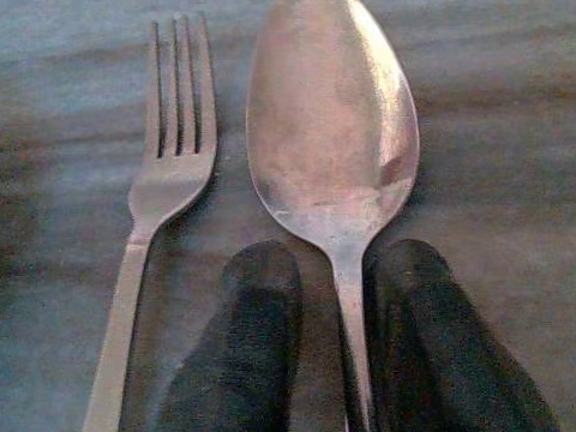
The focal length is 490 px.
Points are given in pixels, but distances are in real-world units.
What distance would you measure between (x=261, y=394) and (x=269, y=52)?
0.099 meters

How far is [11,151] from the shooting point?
6.17 inches

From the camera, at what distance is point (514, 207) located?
105 millimetres

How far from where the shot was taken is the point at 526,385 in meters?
0.060

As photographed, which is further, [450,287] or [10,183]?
[10,183]

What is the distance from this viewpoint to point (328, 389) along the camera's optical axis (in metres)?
0.092

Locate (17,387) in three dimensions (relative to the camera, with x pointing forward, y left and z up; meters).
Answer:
(0.113, 0.064, -0.040)

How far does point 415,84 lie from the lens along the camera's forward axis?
0.125m

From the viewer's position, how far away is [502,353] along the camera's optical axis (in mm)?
65

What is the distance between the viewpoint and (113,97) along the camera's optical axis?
0.513 feet

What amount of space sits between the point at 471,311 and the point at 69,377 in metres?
0.089

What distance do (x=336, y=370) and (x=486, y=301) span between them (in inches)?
1.30

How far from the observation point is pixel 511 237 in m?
0.102

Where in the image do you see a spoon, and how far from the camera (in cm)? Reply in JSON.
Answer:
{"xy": [334, 133], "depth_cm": 12.1}

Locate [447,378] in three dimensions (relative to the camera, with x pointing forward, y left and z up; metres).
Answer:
(0.061, -0.020, -0.021)

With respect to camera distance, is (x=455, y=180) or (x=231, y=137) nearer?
(x=455, y=180)

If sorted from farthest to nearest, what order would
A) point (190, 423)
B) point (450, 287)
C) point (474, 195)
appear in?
point (474, 195) → point (450, 287) → point (190, 423)

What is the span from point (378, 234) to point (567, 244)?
39 mm
